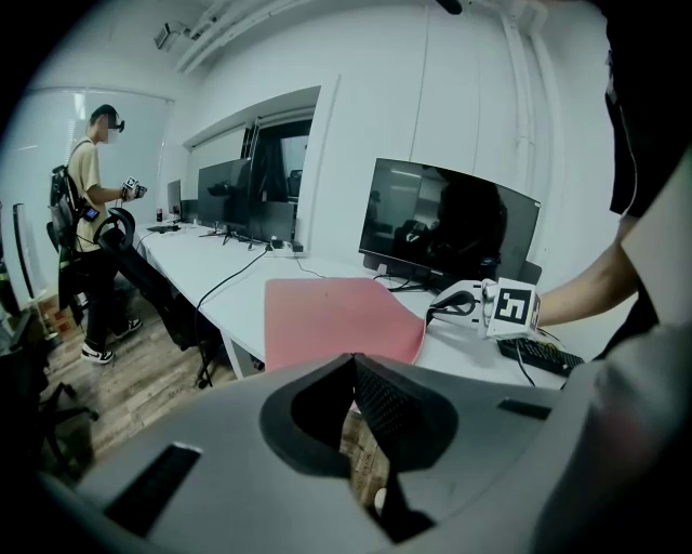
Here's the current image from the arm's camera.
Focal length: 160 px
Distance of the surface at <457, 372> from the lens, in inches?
10.7 in.
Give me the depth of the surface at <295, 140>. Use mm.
Depth: 1042 mm.
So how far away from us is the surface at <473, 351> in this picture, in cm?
The depth is 33.7 cm.
